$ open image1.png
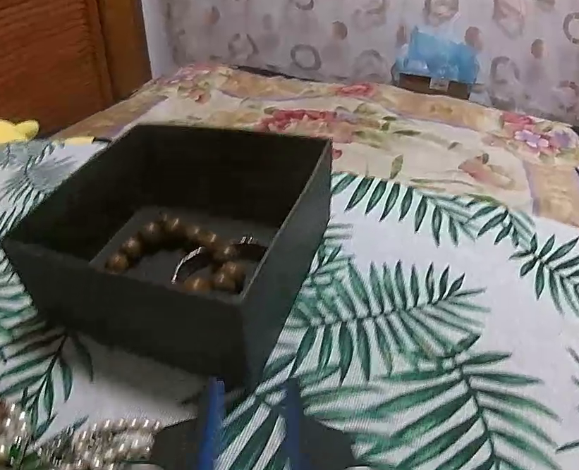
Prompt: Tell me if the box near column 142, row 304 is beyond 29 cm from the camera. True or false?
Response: false

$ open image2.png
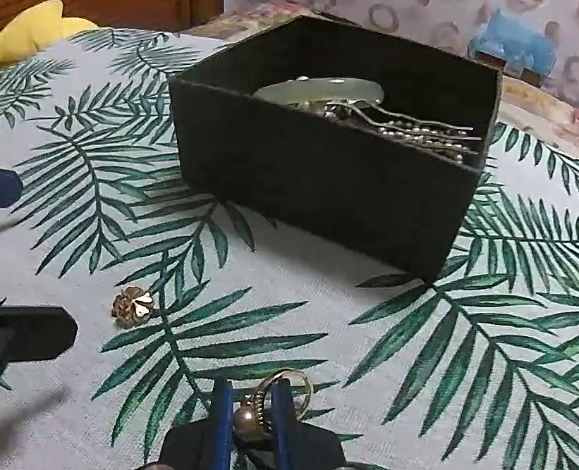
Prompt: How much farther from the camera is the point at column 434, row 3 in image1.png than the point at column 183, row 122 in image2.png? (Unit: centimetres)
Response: 149.7

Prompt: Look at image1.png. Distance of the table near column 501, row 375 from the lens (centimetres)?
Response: 17.7

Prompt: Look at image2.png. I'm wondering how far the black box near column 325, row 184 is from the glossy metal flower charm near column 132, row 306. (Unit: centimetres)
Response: 8.6

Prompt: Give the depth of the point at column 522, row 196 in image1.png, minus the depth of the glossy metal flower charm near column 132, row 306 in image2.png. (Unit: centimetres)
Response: 70.7

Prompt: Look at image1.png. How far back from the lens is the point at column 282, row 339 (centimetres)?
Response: 19.7

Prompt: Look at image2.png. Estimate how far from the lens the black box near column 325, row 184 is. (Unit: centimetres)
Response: 16.7

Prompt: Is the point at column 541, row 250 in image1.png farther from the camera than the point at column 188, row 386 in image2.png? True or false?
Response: true

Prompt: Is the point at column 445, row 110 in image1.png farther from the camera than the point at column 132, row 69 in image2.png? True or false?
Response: true

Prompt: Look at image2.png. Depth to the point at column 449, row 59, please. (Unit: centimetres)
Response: 22.5

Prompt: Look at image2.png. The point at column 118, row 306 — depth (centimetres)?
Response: 15.2

